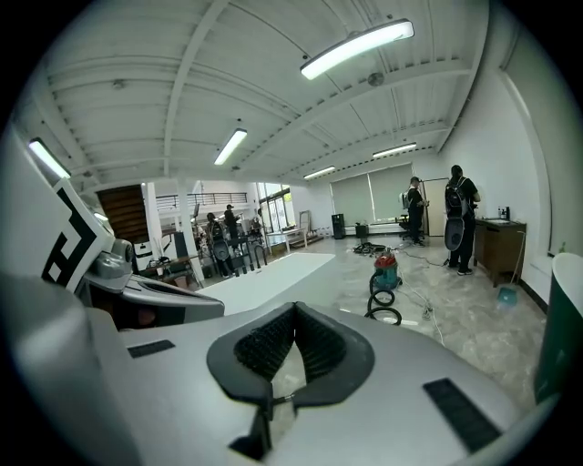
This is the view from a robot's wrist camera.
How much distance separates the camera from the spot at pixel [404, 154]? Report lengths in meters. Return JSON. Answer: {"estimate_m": 3.66}
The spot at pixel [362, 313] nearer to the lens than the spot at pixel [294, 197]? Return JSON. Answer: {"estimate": true}
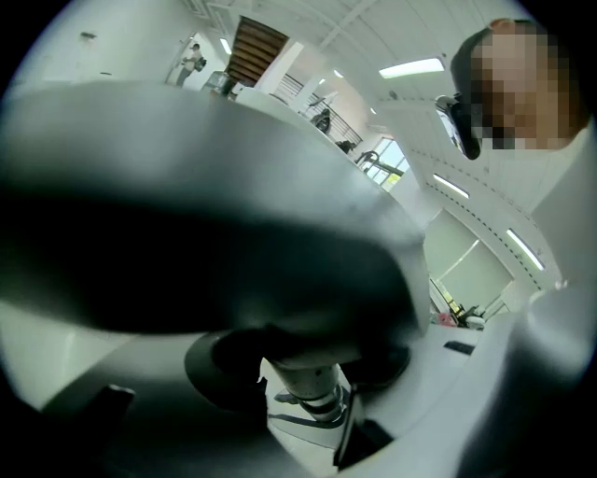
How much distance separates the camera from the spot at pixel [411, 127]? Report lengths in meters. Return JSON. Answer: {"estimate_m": 2.51}
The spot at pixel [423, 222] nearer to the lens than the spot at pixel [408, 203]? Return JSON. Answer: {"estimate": true}
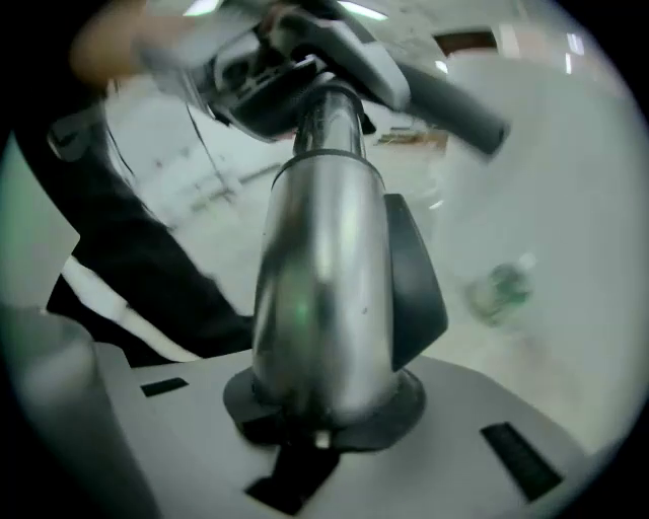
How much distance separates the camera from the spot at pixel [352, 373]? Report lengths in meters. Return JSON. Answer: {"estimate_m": 0.07}
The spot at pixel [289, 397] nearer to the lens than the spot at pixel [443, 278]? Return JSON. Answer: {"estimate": true}
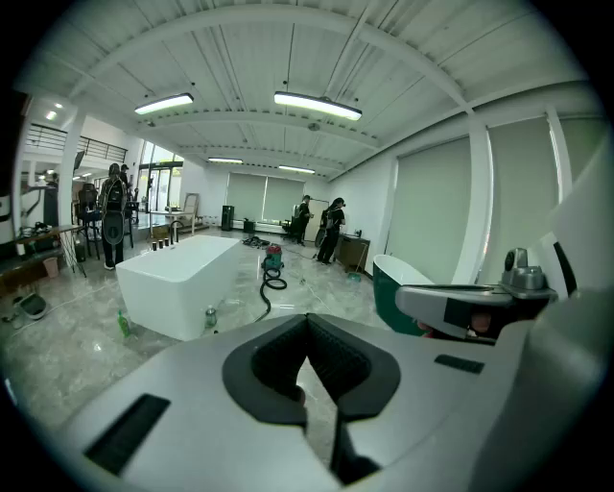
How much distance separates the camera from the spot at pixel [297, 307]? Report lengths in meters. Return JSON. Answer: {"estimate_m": 1.75}
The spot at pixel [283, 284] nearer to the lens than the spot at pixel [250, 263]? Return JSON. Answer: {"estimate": true}
